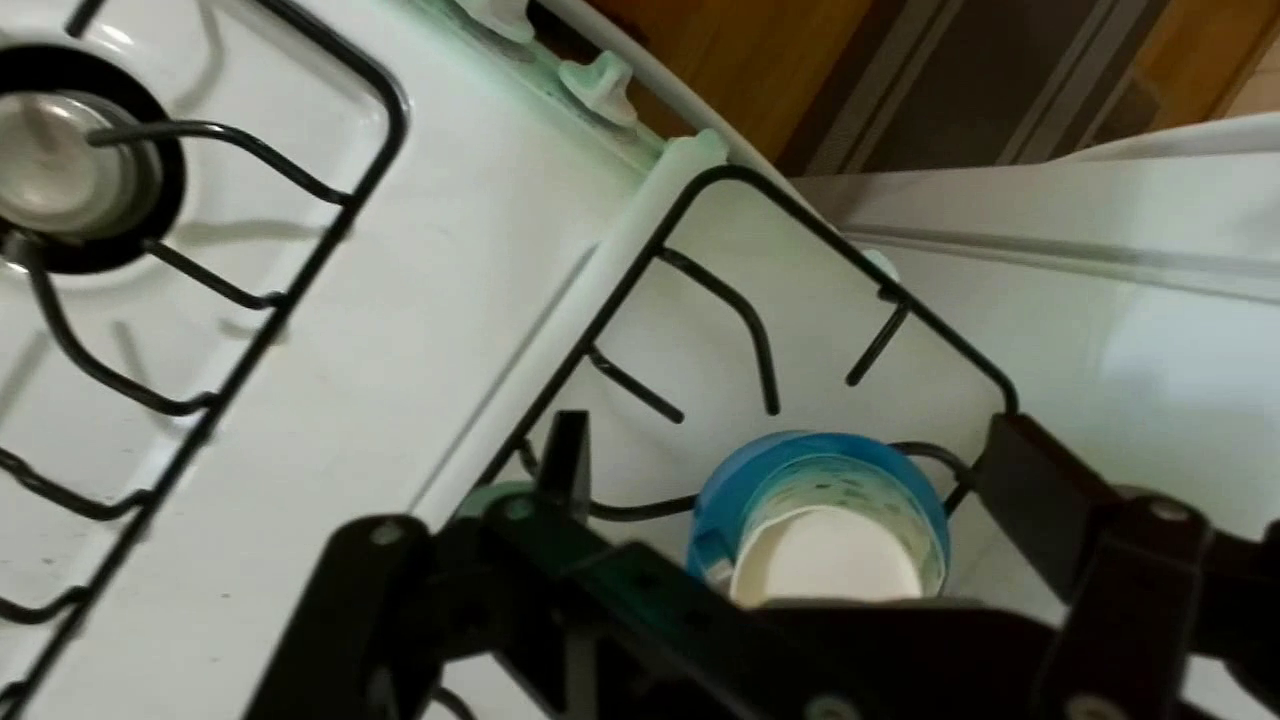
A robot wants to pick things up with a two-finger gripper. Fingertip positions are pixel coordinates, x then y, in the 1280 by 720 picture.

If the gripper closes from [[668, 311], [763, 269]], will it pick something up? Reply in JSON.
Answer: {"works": true}

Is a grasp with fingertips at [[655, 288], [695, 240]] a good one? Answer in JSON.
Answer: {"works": true}

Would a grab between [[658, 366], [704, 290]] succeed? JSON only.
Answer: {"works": false, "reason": "misses"}

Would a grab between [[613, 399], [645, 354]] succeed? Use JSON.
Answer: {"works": true}

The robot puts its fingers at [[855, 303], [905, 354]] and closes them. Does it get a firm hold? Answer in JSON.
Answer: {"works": true}

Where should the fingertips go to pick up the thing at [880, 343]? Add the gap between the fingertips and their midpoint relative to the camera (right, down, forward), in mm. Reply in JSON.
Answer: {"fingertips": [[853, 317], [895, 350]], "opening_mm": 30, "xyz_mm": [118, -15, 376]}

